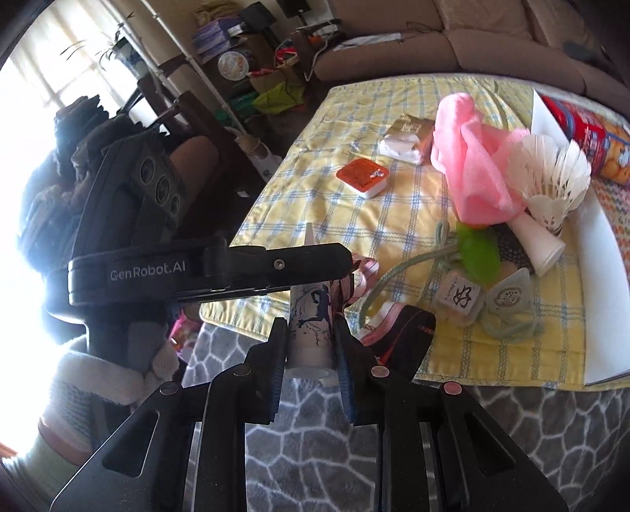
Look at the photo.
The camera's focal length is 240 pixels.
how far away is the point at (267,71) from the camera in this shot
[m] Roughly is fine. 0.97 m, roughly.
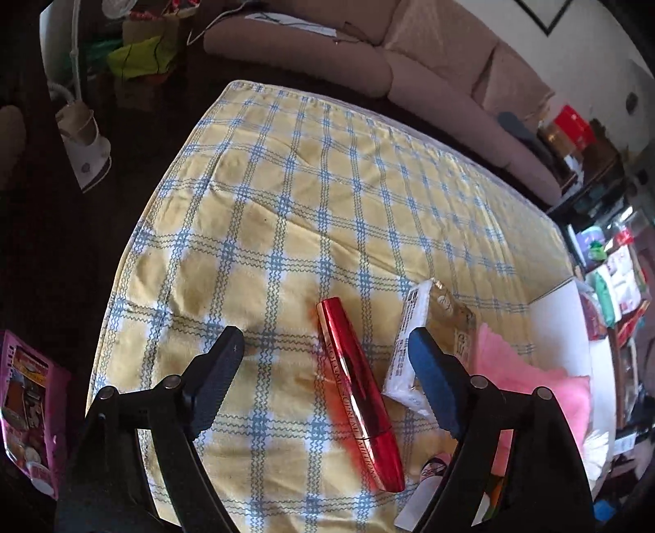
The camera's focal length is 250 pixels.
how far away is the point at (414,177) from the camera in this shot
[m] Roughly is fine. 0.25 m, roughly.
